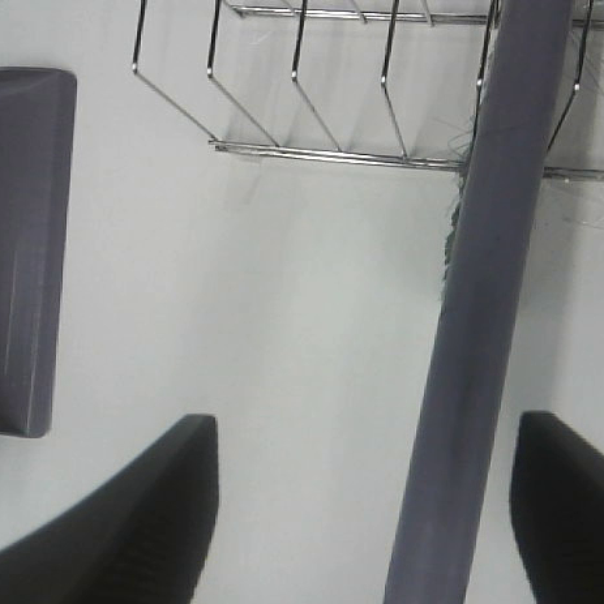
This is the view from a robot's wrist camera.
<question>What's the left-right separation from the fingertips to the brush?
Options: 47 millimetres right | 47 millimetres left</question>
<answer>47 millimetres right</answer>
<question>Question for the scene: gripper goes 50 millimetres ahead in its facing direction — is the brush still beyond it?
Options: No | Yes</question>
<answer>Yes</answer>
